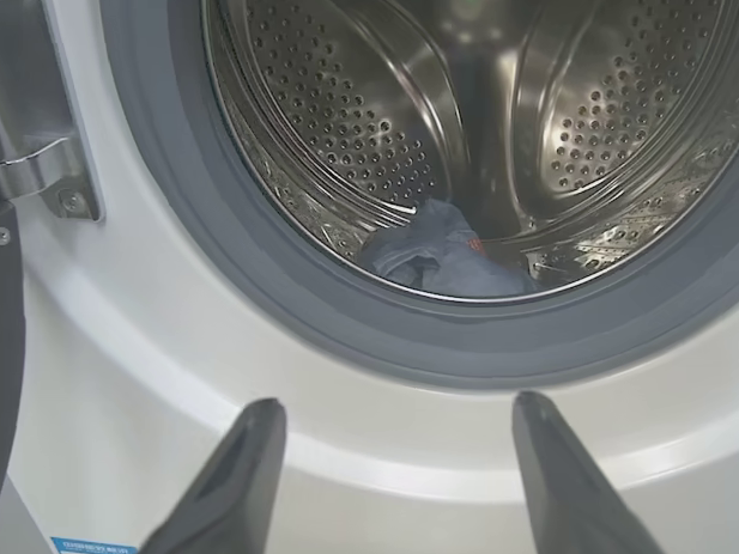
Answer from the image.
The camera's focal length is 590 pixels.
### Find the depth of the steel drum @ x=486, y=71. Tell me briefly.
55.6 centimeters, roughly.

### In terms of distance from the camera, does the spot at x=690, y=499 exceed the spot at x=600, y=121? True or false?
False

### Is the spot at x=604, y=75 nearer the camera than the machine @ x=391, y=406 is? True or false?
False

### ok so the spot at x=55, y=415 and the spot at x=668, y=108, which one is further away from the camera in this shot
Answer in a sentence.
The spot at x=668, y=108 is further.

### Estimate the true distance between the steel drum @ x=486, y=71 and the machine @ x=391, y=406. Tell me briefly.
35.2 centimeters

### How far does the camera sit from the spot at x=429, y=533? Tell me briefly.
About 38.2 centimeters.

### Please tell me the depth of the spot at x=90, y=432 as seen from the camera. Tell me briefly.
37.5 centimeters or so.

